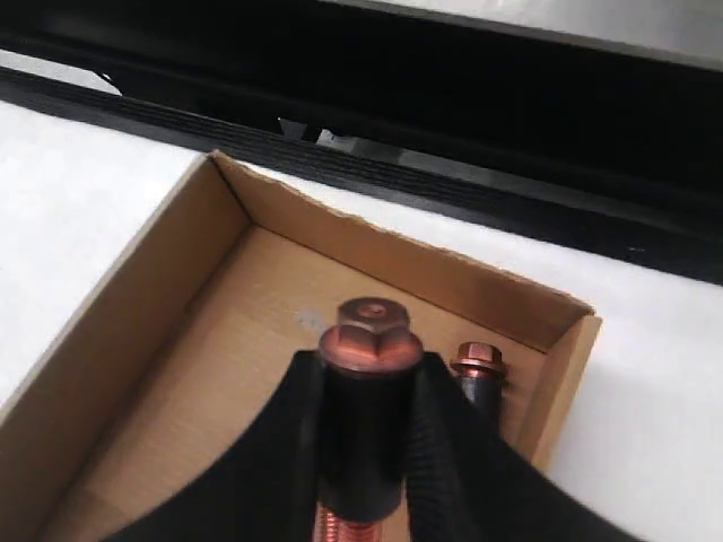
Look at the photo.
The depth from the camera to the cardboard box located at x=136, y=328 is 20.4 centimeters.
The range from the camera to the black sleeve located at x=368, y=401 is 10.2 centimeters.
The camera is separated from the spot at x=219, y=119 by 29.2 centimeters.
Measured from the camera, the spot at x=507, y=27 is 21.5 centimeters away.
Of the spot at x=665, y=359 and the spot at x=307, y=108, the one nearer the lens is the spot at x=665, y=359.
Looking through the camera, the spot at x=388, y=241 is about 19.1 centimeters away.
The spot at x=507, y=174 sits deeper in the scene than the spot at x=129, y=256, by 6.2 centimeters.
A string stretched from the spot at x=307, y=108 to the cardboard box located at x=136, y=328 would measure 13.4 centimeters.
